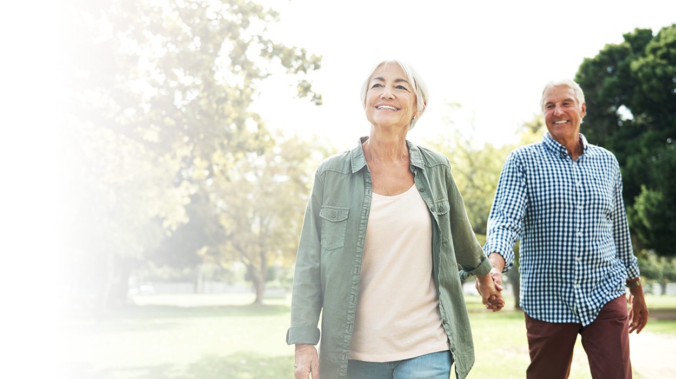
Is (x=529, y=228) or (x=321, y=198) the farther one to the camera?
(x=529, y=228)

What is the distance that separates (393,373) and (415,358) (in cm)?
13

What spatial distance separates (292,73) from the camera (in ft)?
42.8

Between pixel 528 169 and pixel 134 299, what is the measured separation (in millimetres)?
72304

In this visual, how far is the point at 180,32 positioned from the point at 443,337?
36.4 ft

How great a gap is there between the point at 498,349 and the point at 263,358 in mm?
4848

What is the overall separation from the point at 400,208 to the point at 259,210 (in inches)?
1572

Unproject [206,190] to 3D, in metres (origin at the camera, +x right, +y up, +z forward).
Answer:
(-8.83, -0.05, 45.50)

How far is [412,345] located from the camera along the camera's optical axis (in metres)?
3.00

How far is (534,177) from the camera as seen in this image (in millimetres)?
4207

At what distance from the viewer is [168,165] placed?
1308 inches

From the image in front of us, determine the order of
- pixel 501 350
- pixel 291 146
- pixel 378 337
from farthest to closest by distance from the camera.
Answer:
pixel 291 146
pixel 501 350
pixel 378 337

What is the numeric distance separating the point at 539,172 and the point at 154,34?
10.7 m

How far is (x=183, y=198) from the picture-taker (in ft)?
126

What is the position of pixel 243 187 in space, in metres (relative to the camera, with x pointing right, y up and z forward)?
(-5.98, 0.15, 42.78)

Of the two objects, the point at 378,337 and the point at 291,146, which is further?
the point at 291,146

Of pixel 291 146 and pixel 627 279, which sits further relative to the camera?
pixel 291 146

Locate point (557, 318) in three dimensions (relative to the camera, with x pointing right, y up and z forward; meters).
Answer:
(1.31, -0.77, 4.06)

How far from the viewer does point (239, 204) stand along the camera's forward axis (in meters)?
43.7

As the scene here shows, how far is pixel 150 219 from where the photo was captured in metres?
42.3

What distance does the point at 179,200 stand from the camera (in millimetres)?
37812

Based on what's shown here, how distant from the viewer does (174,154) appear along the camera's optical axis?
46.4 feet

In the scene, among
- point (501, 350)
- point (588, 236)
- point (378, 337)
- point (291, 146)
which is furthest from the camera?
point (291, 146)
